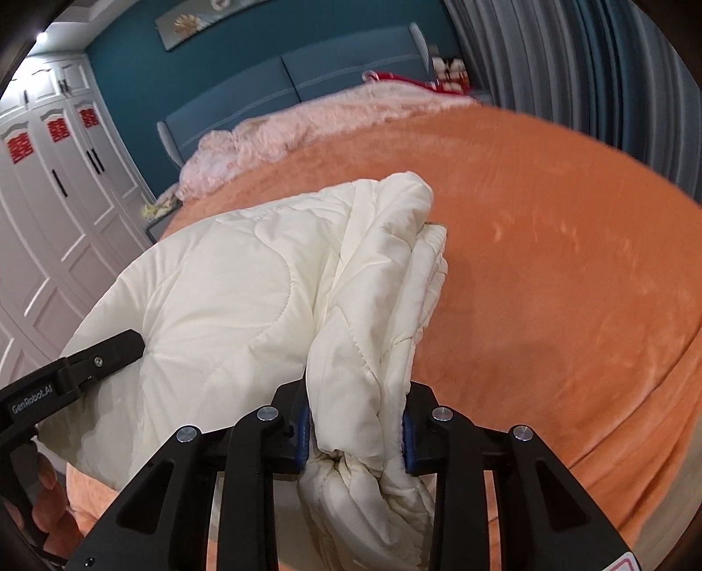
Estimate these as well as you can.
Measured from the camera, the farther of point (x=428, y=101) and point (x=563, y=360) is point (x=428, y=101).
Looking at point (x=212, y=271) and point (x=449, y=218), the camera sits closer to point (x=212, y=271).
Going straight from point (x=207, y=139) to point (x=428, y=101) covers 128.1 centimetres.
In the comparison between point (x=207, y=139) and point (x=366, y=150), the closer to the camera is point (x=366, y=150).
In camera coordinates, point (x=428, y=398) has a depth of 8.7 centimetres.
